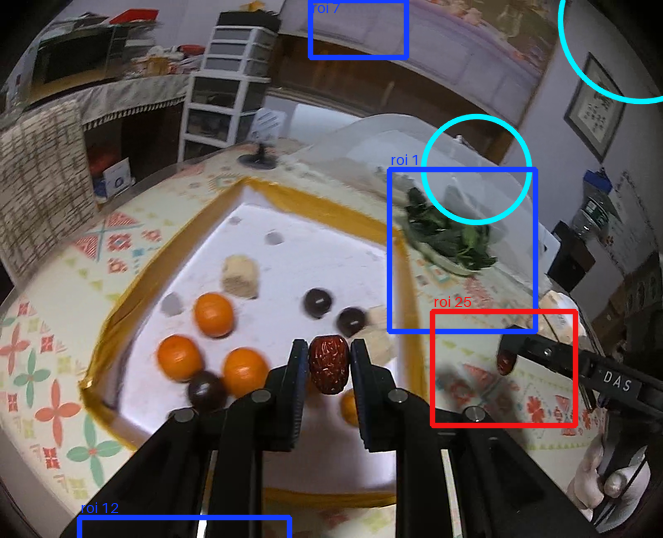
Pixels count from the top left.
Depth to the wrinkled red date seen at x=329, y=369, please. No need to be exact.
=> 11 cm
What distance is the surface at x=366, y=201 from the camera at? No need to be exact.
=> 48 cm
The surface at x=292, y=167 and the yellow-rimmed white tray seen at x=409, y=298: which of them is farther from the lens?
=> The surface at x=292, y=167
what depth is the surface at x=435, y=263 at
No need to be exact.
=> 40 cm
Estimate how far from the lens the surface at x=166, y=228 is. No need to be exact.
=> 26 cm
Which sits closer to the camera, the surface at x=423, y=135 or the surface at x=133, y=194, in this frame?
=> The surface at x=133, y=194
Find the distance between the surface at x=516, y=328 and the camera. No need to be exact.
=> 14 cm
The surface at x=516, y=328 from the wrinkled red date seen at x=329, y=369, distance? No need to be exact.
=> 13 cm
